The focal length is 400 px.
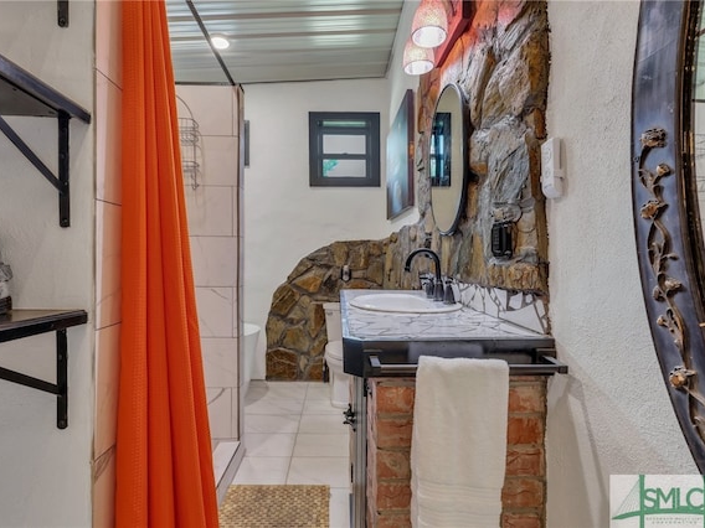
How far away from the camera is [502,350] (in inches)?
39.9

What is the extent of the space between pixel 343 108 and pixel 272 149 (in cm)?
78

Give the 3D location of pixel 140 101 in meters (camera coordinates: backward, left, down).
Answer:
(-0.86, 0.47, -0.36)

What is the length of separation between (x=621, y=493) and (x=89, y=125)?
4.16 feet

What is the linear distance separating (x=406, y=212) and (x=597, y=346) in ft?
7.12

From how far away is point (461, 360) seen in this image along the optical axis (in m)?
0.92

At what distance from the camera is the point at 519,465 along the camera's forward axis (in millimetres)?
1025

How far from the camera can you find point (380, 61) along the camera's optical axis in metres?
3.52

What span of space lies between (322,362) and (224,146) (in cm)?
211

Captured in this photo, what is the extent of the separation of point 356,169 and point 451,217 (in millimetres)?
2177

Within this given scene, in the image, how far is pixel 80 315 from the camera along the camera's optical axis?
2.46 feet

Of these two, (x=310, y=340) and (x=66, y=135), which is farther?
(x=310, y=340)

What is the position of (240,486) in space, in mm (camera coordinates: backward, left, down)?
(-1939, 556, 1100)

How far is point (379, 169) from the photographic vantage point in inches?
149

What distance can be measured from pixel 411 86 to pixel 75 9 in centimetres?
229

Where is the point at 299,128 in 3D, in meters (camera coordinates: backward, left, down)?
(-3.73, 0.50, -1.29)

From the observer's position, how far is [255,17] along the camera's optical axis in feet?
9.04

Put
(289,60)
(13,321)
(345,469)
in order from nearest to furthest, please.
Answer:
(13,321) < (345,469) < (289,60)

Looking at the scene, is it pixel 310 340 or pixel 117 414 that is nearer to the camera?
pixel 117 414

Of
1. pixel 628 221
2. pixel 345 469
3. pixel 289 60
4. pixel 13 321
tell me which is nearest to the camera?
pixel 13 321

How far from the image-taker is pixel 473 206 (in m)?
1.55

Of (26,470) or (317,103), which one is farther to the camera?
(317,103)

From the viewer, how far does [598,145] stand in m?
0.85
